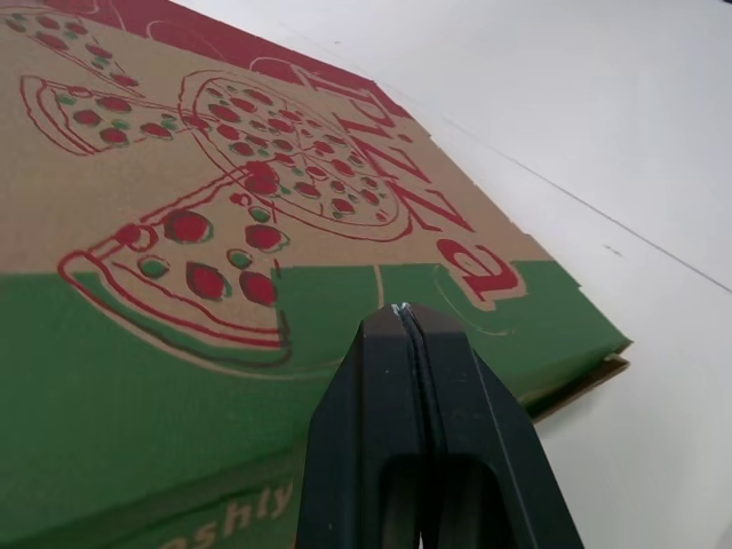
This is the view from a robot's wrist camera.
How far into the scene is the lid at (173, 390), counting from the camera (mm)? Looks like 79 millimeters.
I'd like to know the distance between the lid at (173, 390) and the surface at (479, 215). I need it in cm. About 14.5 centimeters, straight-line.
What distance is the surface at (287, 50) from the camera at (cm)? The surface at (287, 50) sits about 24.1 centimeters away.
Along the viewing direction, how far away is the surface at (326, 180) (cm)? Close to 15.4 centimeters.
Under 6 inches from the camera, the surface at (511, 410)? yep
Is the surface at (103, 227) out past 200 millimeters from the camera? nope
